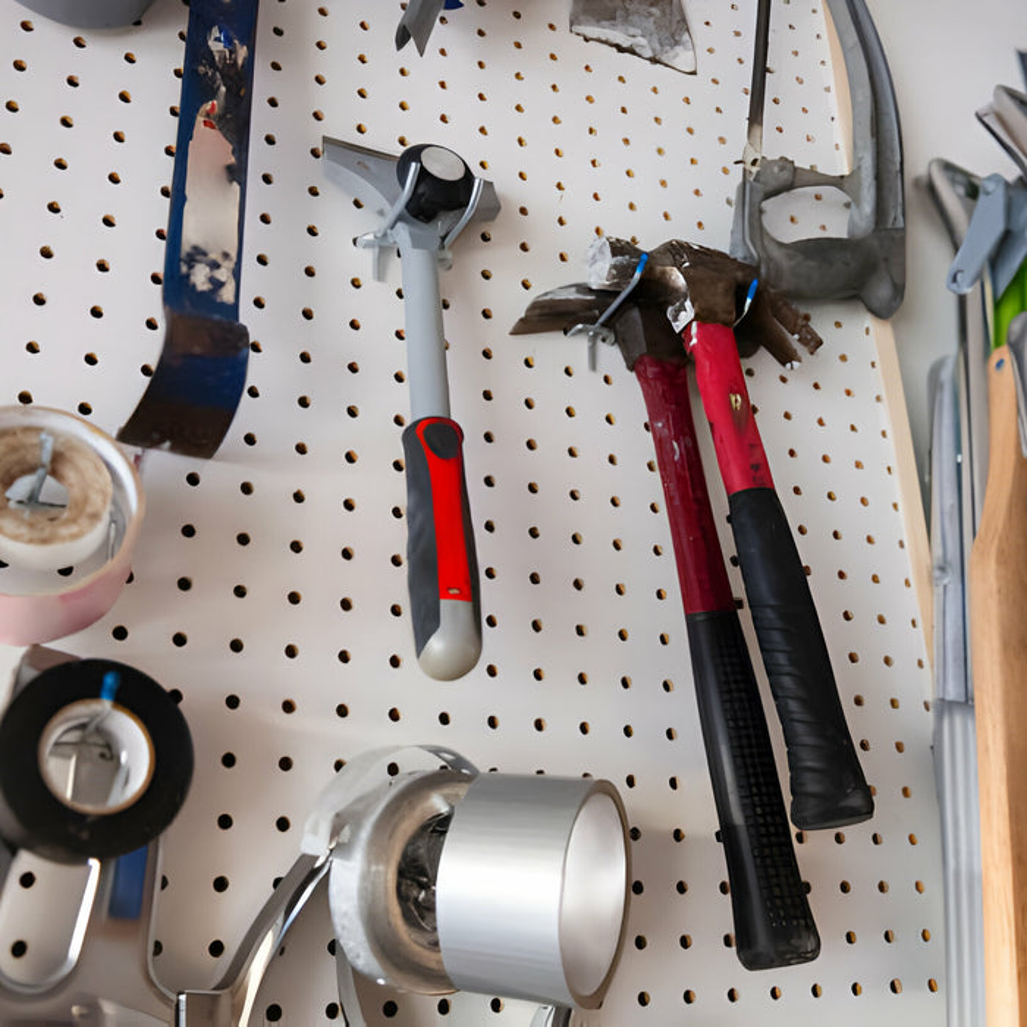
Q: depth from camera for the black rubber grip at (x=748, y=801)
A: Approximately 0.739 m.
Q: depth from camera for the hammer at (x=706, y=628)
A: Approximately 0.772 m.
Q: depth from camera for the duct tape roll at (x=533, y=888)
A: Approximately 0.603 m.
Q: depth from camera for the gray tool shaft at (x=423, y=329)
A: Approximately 0.758 m.
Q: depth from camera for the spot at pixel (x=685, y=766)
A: Approximately 0.791 m.
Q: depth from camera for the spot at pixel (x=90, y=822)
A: Approximately 0.571 m.
